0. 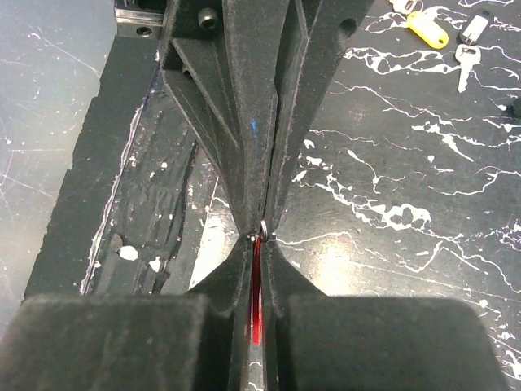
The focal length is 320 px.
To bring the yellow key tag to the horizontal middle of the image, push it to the left.
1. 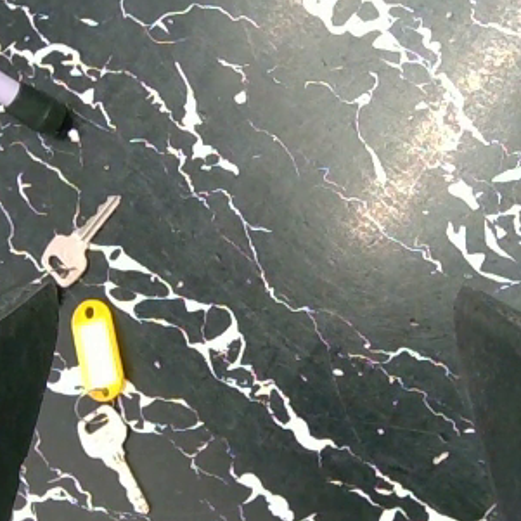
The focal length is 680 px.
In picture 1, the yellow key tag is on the left.
